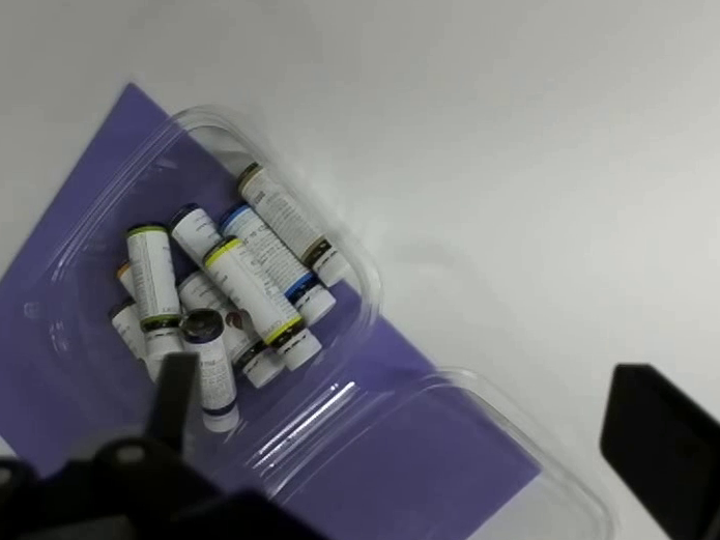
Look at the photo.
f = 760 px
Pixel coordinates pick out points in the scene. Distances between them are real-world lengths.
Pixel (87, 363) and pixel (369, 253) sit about 20.8 cm from each other.
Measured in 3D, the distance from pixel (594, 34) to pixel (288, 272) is 19.1 cm.
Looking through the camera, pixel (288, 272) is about 41.6 cm away.
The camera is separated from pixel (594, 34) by 38.9 cm.
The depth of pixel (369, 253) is 42.9 cm.
